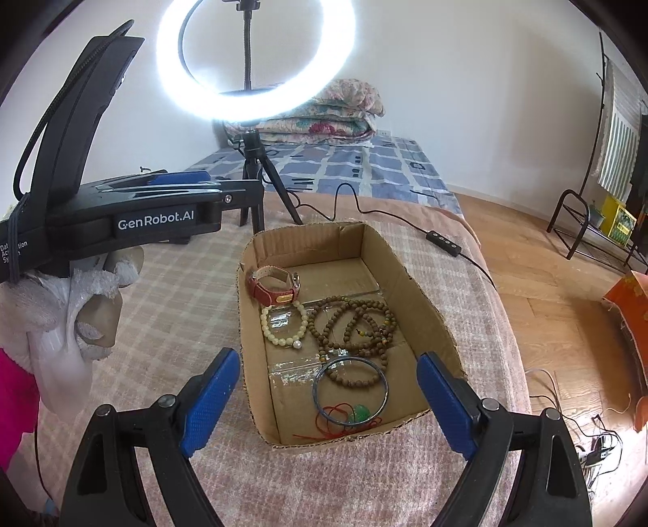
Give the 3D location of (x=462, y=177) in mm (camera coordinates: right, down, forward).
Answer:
(931, -707, 1403)

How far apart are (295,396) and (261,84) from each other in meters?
1.697

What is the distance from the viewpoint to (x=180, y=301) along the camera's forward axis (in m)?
0.308

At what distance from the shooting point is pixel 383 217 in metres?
0.476

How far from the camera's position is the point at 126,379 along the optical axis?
0.699 feet

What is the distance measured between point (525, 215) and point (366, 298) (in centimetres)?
184.8

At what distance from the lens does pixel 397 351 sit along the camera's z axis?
9.96 inches

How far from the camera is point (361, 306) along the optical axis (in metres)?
0.300

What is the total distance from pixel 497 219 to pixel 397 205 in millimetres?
1196

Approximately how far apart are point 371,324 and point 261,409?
0.146 metres

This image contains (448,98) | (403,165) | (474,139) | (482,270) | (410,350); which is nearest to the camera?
(410,350)

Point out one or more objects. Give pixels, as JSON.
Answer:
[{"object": "jewelry-filled cardboard box", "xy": [405, 268]}]

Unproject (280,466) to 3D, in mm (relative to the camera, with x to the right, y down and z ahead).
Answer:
(-40, 162, 173)

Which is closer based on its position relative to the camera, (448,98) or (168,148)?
(168,148)

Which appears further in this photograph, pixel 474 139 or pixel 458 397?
pixel 474 139

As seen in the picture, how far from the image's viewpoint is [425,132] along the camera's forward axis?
1265 mm

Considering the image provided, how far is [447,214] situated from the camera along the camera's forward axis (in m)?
0.513

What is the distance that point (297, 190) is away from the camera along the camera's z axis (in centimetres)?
60.0
